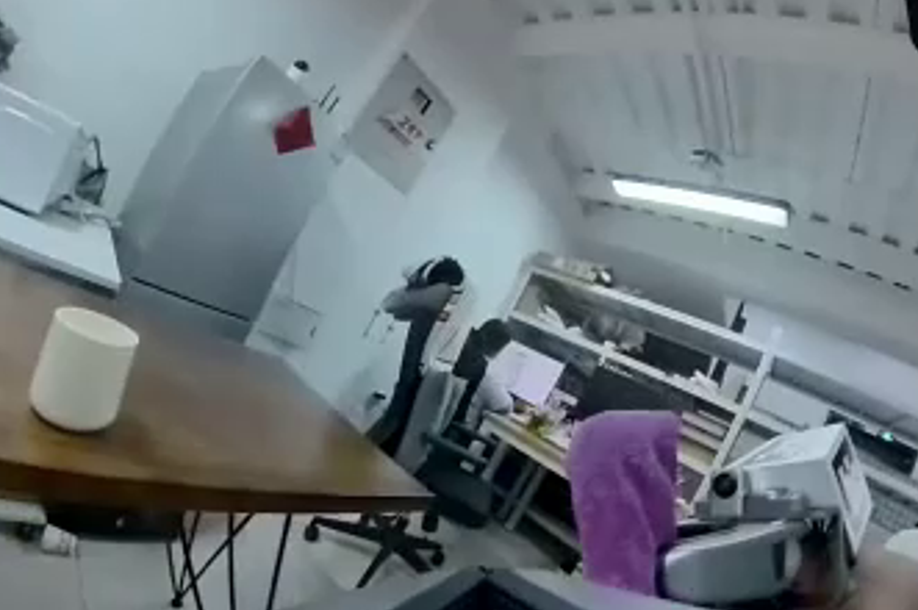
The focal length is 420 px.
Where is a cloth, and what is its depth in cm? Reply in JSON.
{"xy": [625, 497], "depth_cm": 17.6}
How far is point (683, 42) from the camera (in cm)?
170.2
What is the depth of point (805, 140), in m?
1.985
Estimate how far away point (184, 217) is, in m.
1.205
